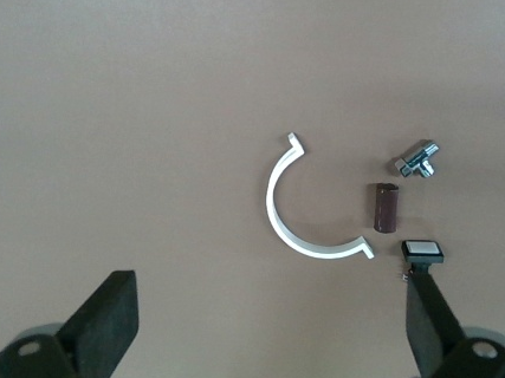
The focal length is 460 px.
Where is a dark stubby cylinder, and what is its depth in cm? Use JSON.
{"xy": [387, 191], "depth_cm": 59.6}
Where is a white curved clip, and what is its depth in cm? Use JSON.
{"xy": [295, 152], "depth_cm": 59.3}
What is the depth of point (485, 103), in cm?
59.9
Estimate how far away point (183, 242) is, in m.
0.634
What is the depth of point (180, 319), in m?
0.657
